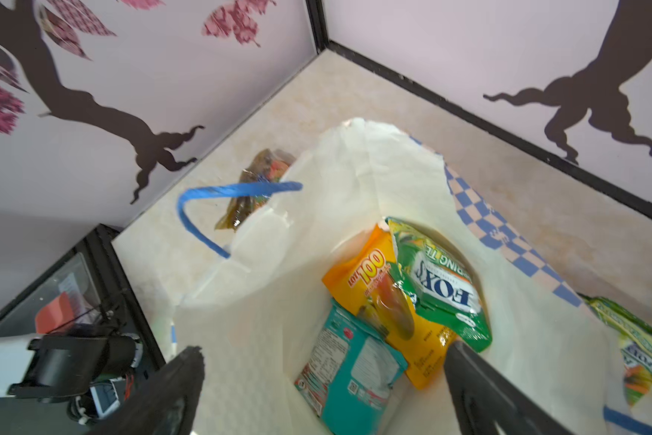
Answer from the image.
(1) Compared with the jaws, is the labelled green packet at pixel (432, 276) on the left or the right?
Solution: right
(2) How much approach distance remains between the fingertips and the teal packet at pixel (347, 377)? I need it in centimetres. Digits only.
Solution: 15.6
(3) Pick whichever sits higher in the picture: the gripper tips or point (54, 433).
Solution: the gripper tips
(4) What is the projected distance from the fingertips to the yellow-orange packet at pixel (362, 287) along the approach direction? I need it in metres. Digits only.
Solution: 0.231
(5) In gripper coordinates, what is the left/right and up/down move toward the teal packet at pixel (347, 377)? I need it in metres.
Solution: 0.030 right, then 0.255 down
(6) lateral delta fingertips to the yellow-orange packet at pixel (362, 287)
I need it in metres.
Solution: 0.054 right
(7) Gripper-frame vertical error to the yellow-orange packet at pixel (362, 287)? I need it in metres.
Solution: 0.171 down
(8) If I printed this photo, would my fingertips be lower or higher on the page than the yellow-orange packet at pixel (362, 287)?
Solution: lower
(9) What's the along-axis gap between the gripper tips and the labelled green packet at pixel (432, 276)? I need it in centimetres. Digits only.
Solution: 16.1
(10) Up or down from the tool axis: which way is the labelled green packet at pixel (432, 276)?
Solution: down
